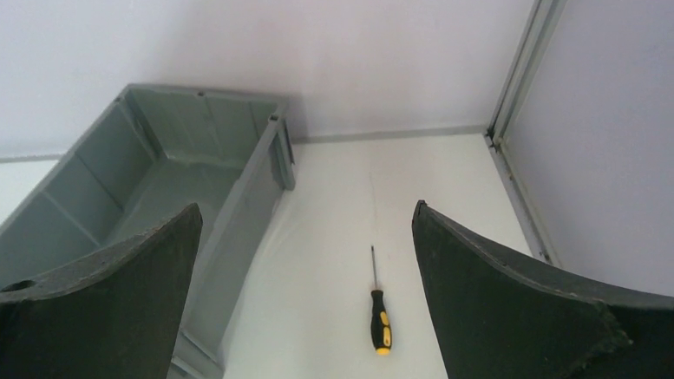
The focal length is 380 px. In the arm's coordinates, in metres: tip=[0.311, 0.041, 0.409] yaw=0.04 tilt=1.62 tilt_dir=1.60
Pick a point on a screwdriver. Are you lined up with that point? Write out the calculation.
Screwdriver: at (378, 323)
Where the gripper would land if lowered straight down: below the image
Gap right in the image: about 0.052 m
Gap up in the image: about 0.088 m
Image right, in the arm's axes = (cos(yaw), sin(yaw)) = (cos(0.04), sin(0.04)) = (0.999, 0.040)
Image up, in the arm's axes = (-sin(yaw), cos(yaw)) = (-0.040, 0.999)
Move = gap right * image right + gap up * image up = 0.052 * (0.999, 0.040) + 0.088 * (-0.040, 0.999) = (0.048, 0.090) m
Target = tip + move = (0.311, 0.041) + (0.048, 0.090) = (0.359, 0.131) m
Length of the move = sqrt(0.048^2 + 0.090^2) = 0.102 m
Lined up (within 0.02 m)? 0.102 >= 0.02, so no
